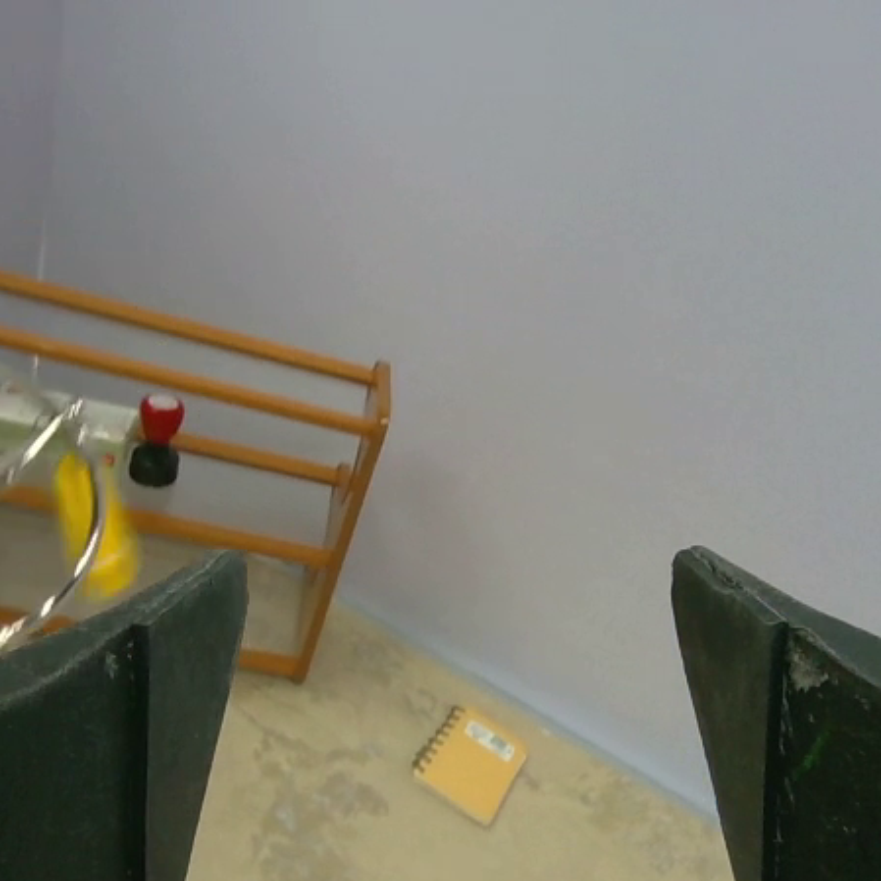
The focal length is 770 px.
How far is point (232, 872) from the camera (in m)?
0.573
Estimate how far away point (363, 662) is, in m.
0.790
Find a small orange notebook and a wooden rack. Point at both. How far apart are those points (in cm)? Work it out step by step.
Small orange notebook: at (471, 760), depth ≈ 72.1 cm
Wooden rack: at (322, 573), depth ≈ 68.4 cm
Gap across the image ≈ 22.3 cm
Depth gap = 72.1 - 68.4 = 3.7 cm
Total distance = sqrt(gap across the image^2 + depth gap^2) = sqrt(22.3^2 + 3.7^2) = 22.6 cm
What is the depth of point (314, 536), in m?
0.706
